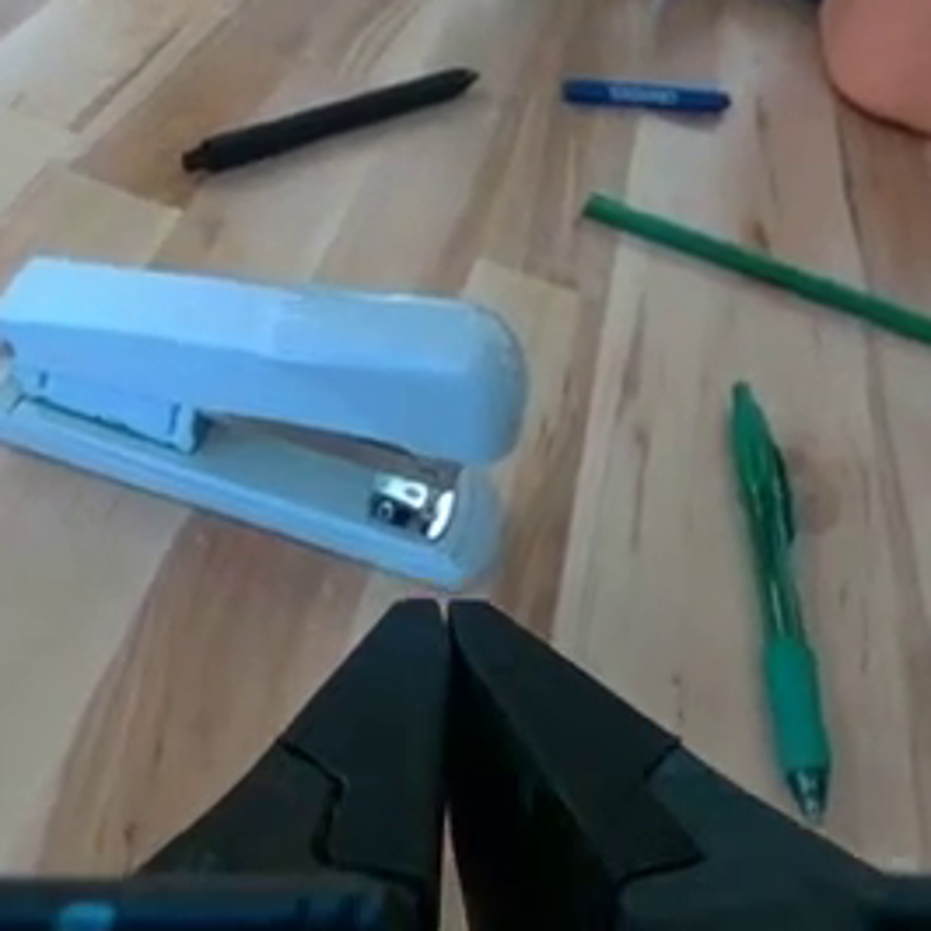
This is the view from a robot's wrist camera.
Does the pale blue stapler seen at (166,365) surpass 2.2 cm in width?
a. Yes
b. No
a

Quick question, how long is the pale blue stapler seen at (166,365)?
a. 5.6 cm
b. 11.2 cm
b

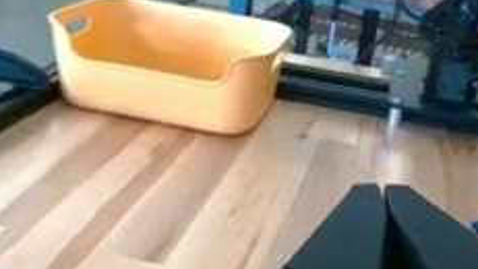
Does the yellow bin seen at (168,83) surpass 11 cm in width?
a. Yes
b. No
a

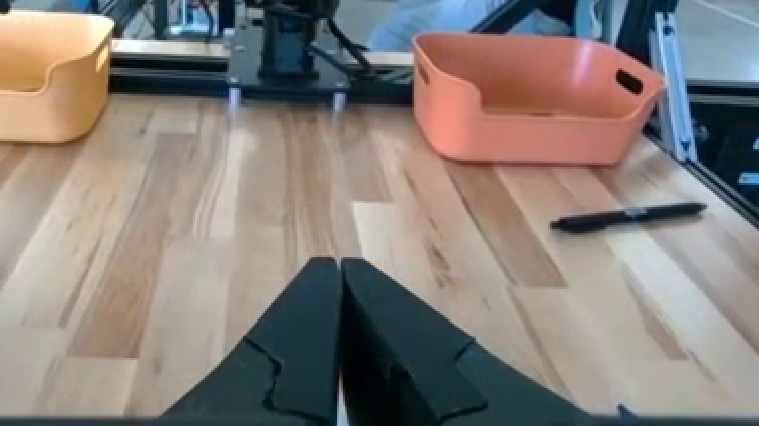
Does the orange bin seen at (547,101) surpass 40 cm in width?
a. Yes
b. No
b

